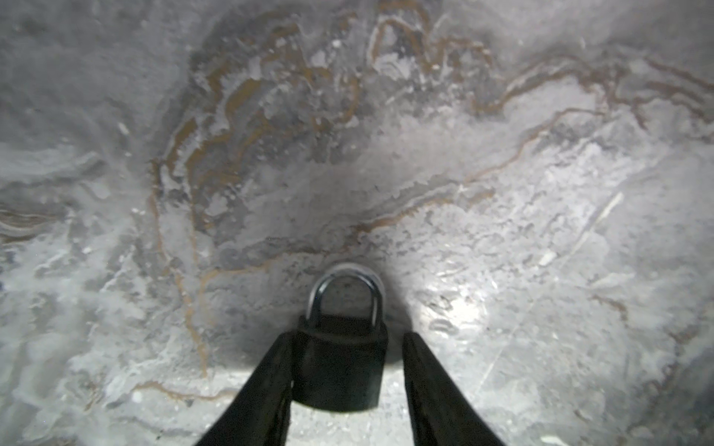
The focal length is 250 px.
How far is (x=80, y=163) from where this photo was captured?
84 mm

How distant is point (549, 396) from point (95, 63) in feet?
0.645

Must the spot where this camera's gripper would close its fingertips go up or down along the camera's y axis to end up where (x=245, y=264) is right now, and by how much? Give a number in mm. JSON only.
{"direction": "up", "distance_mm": 32}

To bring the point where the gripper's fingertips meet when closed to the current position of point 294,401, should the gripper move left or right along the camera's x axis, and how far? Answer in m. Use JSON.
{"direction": "left", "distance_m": 0.018}

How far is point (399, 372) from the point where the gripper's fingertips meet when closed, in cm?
2.3

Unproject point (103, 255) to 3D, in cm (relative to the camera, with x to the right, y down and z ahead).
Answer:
(-8.9, 1.6, 9.0)

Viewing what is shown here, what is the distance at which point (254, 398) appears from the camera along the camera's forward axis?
66 mm

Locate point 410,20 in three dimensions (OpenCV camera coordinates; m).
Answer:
(0.018, -0.053, 0.075)

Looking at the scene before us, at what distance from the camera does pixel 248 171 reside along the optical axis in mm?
84

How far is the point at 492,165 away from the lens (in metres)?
0.083

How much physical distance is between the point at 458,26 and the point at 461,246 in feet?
0.215

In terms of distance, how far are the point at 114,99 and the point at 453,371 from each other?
0.492ft

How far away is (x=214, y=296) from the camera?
0.306ft

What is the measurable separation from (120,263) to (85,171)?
0.105 feet

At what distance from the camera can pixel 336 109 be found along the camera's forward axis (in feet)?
0.262

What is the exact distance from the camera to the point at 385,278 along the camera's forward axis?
9.1 cm

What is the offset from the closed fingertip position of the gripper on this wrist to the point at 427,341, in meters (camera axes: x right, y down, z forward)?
(0.030, -0.003, 0.002)

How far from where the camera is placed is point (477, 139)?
3.20 inches

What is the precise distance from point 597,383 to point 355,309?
0.100m

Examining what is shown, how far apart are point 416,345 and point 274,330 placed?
5.3 cm

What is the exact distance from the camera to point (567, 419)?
0.102m

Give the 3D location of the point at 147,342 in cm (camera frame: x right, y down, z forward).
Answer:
(-7.9, 4.9, 9.7)
